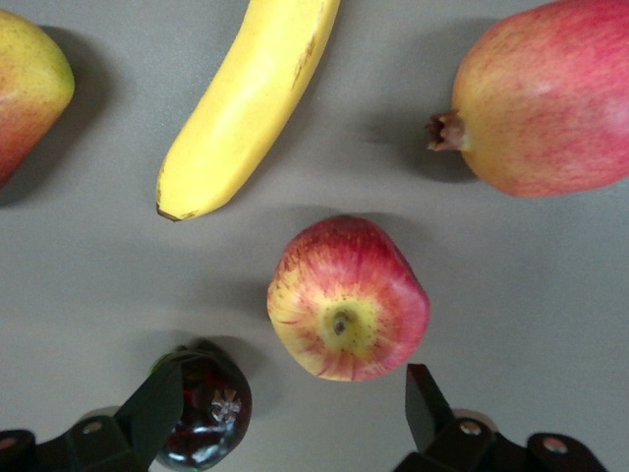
### With a tolerance of 41 mm, is the gripper pointed at the small dark glossy fruit @ <206, 408>?
no

### To line the hand up with the long yellow banana @ <247, 97>, how far left or right, and how far up or down?
19 mm left, 121 mm up

### How far must the arm move sideways so the gripper is aligned with the red-yellow mango-like fruit @ <28, 89>?
111 mm left

### From the wrist camera view, how far is the pinkish-red round fruit @ <551, 97> from the fingertips?
145 mm

### which way in the cam pic up or down so the jaws face the red-yellow mango-like fruit @ <28, 89>
up

